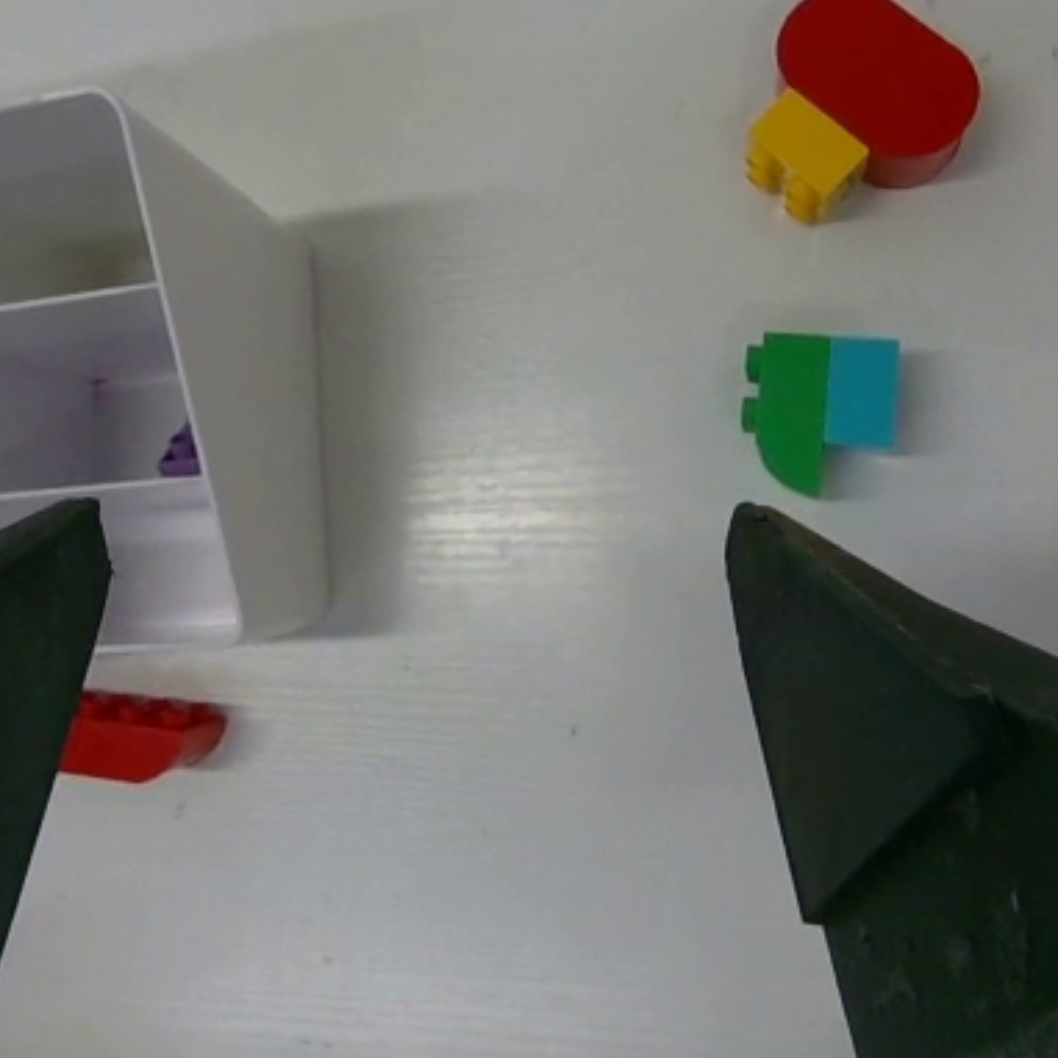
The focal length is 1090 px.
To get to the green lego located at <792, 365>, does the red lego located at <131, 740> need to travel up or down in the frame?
Up

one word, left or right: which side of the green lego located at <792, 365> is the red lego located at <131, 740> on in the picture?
Left

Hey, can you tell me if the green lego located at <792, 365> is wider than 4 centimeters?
No

